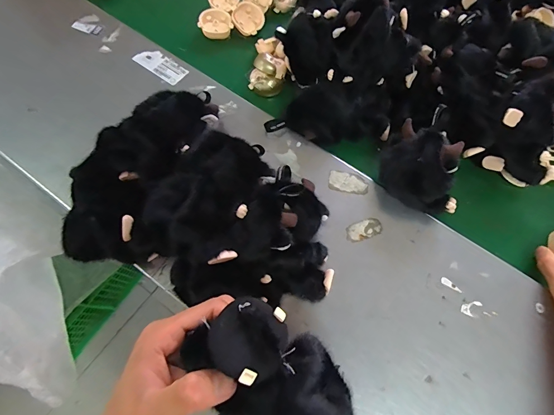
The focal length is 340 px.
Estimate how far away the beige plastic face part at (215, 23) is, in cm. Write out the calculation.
Edges: (197, 24), (233, 24)
True size ≈ 5.7 cm
Size in pixels = 233 − 197 = 36 px
Distance from the camera = focal length × true size / size in pixels = 340 × 5.7 / 36 = 53.8 cm
